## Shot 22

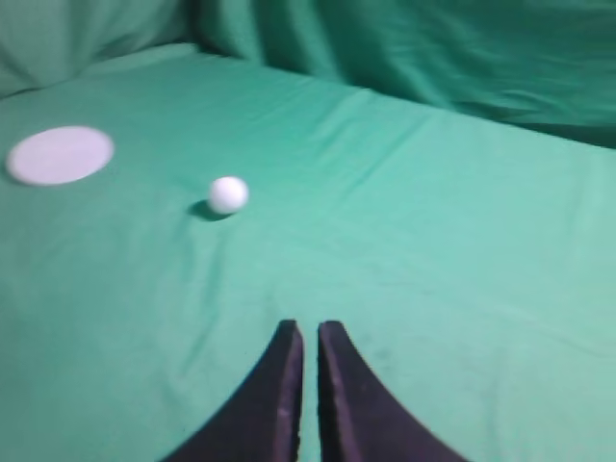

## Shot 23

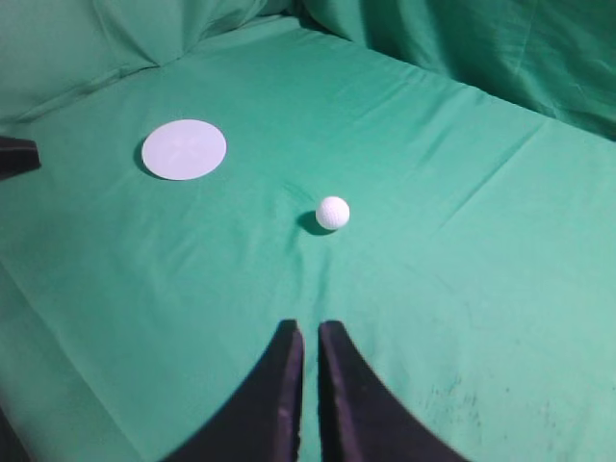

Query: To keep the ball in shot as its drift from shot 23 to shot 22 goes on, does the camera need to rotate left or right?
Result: Left
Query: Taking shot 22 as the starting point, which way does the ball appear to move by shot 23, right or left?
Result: Right
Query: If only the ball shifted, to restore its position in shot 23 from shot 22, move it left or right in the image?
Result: Right
